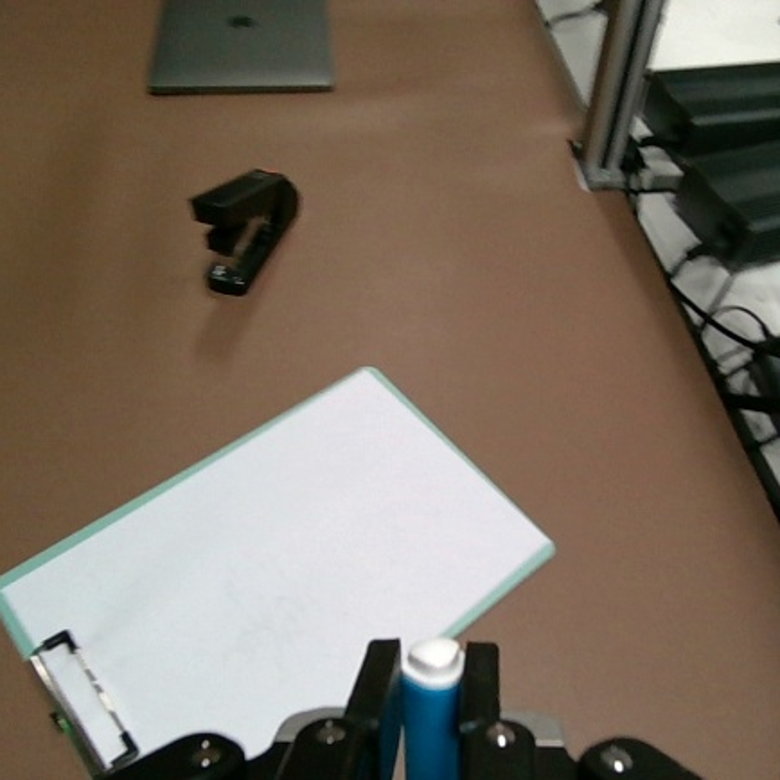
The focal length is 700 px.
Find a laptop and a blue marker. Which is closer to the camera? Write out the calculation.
Laptop: at (220, 45), depth ≈ 85.8 cm
Blue marker: at (432, 669), depth ≈ 15.0 cm
Comparison: 15.0 < 85.8
Answer: blue marker
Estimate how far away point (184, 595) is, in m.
0.453
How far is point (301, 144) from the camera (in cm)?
76.4
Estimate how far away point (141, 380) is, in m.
0.557
